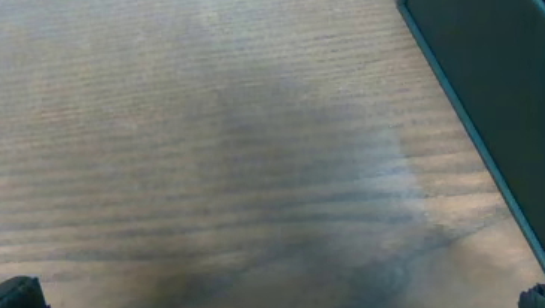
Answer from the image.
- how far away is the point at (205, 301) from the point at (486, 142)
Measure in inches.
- 4.9 inches.
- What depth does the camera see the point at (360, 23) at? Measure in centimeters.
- 23.6 centimeters.
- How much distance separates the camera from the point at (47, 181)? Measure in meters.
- 0.211 meters.
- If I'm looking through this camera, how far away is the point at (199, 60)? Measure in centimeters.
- 23.5 centimeters.
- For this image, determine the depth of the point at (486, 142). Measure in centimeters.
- 18.9 centimeters.
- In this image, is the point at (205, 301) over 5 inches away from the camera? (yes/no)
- Yes.
